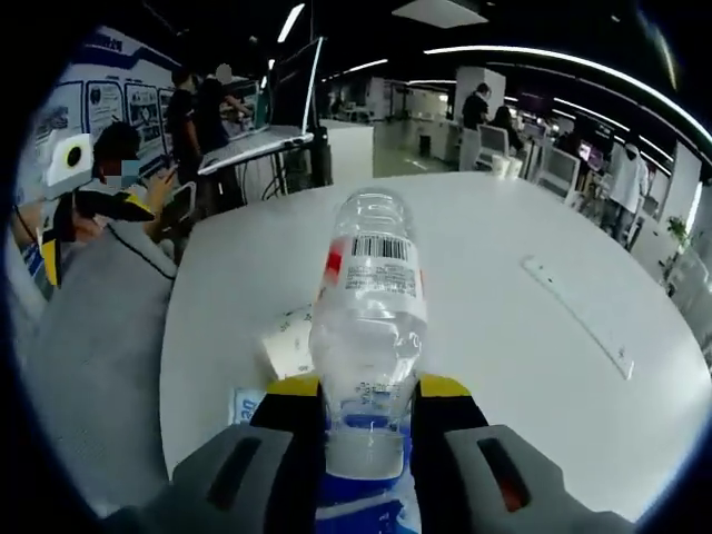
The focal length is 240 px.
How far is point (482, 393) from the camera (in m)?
0.195
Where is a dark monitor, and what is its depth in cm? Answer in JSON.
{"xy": [285, 114], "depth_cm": 50.3}
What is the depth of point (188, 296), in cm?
28.6
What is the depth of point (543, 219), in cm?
50.6
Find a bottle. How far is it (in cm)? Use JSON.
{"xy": [369, 322], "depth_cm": 9.0}
